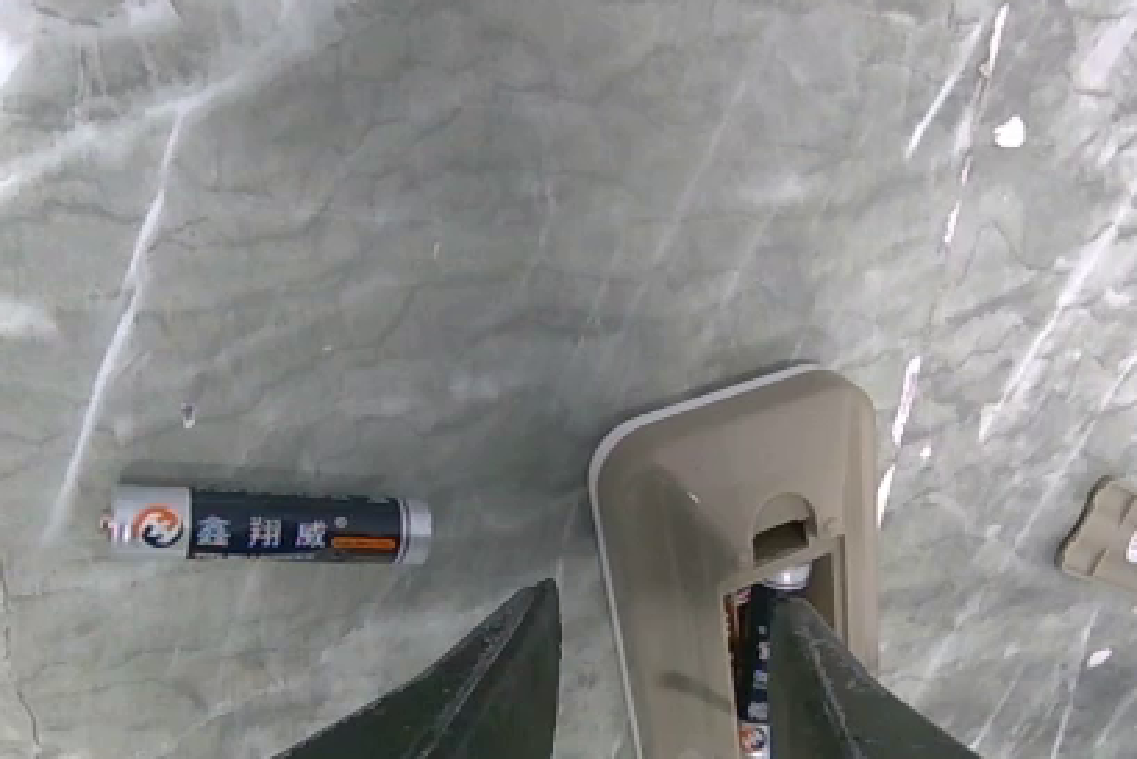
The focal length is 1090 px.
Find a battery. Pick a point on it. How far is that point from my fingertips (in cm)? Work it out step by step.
Where the fingertips would meet: at (664, 617), depth ≈ 14.9 cm
Battery: at (159, 521), depth ≈ 14.1 cm
Forward = object depth − fingertip depth = 14.1 − 14.9 = -0.8 cm
Right of the fingertips ≈ -6.5 cm
Down from the fingertips ≈ -1.3 cm
Total distance = √(forward² + right² + down²) = √((-0.8)² + (-6.5)² + (-1.3)²) = 6.7 cm
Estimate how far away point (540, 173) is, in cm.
15.6
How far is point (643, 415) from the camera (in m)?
0.18
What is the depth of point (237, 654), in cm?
16.3
